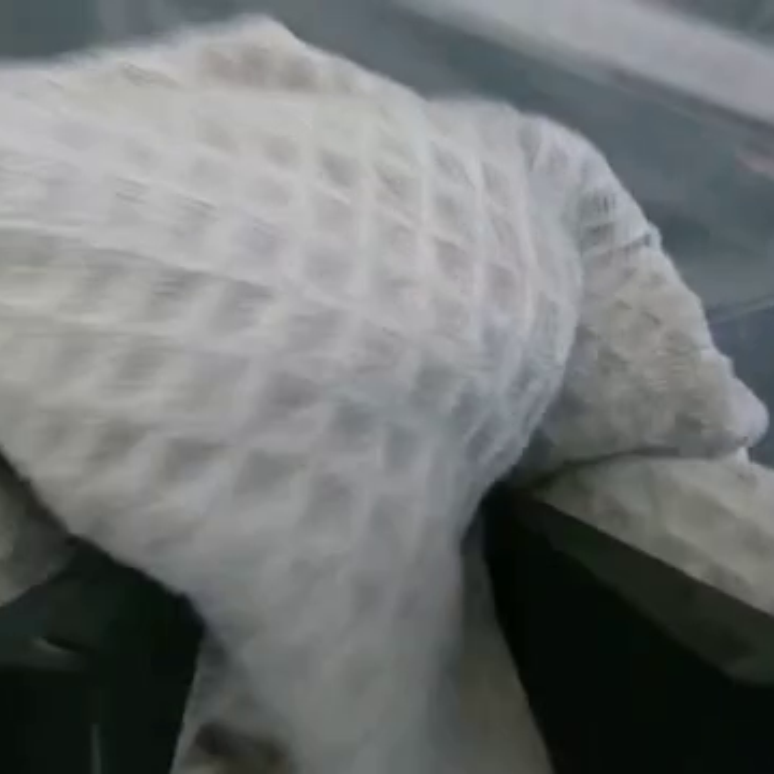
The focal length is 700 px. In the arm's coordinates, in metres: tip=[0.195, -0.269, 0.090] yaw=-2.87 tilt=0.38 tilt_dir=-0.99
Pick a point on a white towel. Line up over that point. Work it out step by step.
White towel: pixel (342, 495)
Where the gripper would land: (357, 508)
Gap right in the picture ~ -0.001 m
Gap up in the picture ~ 0.008 m
Picture right, in the arm's axes = (cos(yaw), sin(yaw)) = (cos(-2.87), sin(-2.87)) = (-0.963, -0.268)
Picture up, in the arm's axes = (-sin(yaw), cos(yaw)) = (0.268, -0.963)
Move = gap right * picture right + gap up * picture up = -0.001 * (-0.963, -0.268) + 0.008 * (0.268, -0.963) = (0.003, -0.007) m
New position = tip + move = (0.195, -0.269) + (0.003, -0.007) = (0.198, -0.276) m
Length of the move = sqrt(0.003**2 + (-0.007)**2) = 0.008 m
Lined up already (within 0.02 m)? 0.008 < 0.02, so yes
